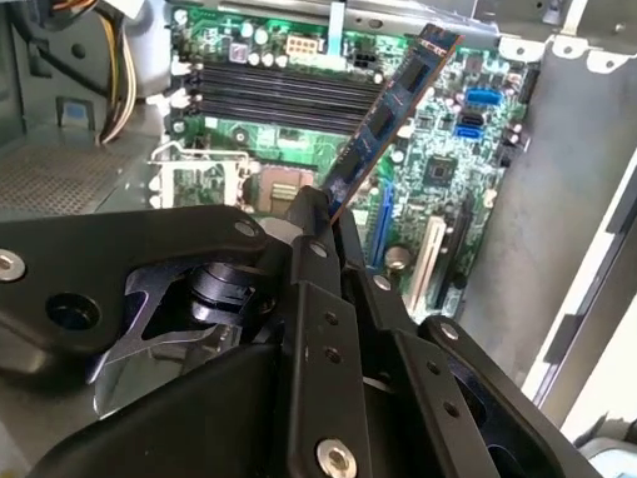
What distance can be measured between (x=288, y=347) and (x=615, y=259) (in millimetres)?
194

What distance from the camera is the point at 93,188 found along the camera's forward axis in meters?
0.274

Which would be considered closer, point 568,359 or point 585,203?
point 568,359

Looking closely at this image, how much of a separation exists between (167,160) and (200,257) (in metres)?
0.253

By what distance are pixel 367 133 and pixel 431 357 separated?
0.268ft

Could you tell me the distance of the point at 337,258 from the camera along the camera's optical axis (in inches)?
4.93

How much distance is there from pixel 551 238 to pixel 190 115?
0.802 feet

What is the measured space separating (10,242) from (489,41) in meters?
0.327

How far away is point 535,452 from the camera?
9.2 centimetres

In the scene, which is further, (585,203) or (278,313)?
(585,203)

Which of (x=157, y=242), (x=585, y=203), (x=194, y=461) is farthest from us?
(x=585, y=203)

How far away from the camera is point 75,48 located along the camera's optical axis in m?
0.329

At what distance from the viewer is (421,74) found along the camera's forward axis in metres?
0.141

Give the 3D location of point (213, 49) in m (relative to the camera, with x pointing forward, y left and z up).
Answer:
(0.320, 0.069, 0.124)

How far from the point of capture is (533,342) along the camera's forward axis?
31.0 centimetres

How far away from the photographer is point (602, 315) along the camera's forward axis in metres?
0.236

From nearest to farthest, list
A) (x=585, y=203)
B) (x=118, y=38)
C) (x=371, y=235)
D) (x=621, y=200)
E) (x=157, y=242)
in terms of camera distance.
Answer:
(x=157, y=242) → (x=621, y=200) → (x=585, y=203) → (x=118, y=38) → (x=371, y=235)

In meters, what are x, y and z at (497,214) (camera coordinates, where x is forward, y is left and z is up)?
(0.377, -0.135, 0.018)

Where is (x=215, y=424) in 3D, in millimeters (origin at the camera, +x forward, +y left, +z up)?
(68, 14, -26)

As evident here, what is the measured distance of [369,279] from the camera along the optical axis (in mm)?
126

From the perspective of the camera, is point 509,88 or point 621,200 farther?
point 509,88

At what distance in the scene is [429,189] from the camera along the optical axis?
0.372 metres

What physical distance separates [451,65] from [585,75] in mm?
81
